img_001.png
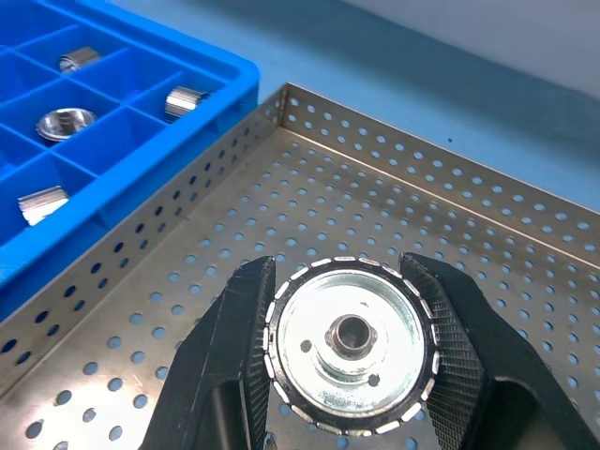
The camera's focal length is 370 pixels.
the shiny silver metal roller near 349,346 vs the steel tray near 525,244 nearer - The shiny silver metal roller
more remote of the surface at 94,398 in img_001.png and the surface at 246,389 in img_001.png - The surface at 94,398 in img_001.png
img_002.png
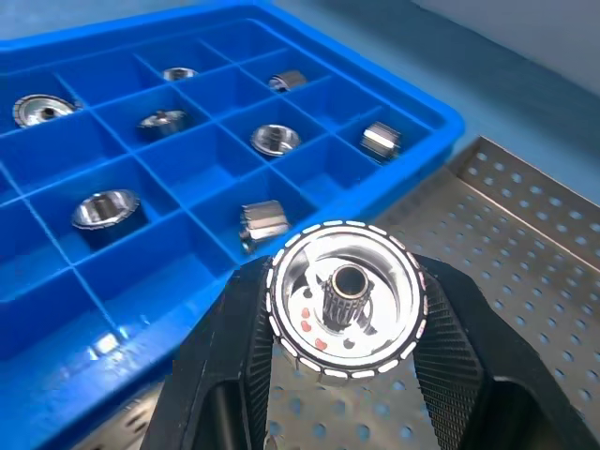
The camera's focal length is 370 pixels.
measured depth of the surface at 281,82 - 30.5 cm
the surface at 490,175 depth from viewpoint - 29.5 cm
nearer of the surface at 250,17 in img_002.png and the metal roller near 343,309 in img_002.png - The metal roller near 343,309 in img_002.png
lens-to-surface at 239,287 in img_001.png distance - 8.6 cm
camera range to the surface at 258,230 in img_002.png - 20.4 cm
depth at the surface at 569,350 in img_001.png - 23.2 cm
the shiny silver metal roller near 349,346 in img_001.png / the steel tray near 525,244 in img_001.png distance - 26.5 cm
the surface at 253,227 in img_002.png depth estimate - 20.4 cm
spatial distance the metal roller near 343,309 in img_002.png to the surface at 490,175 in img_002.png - 26.8 cm
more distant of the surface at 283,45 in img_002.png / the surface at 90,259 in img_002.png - The surface at 283,45 in img_002.png
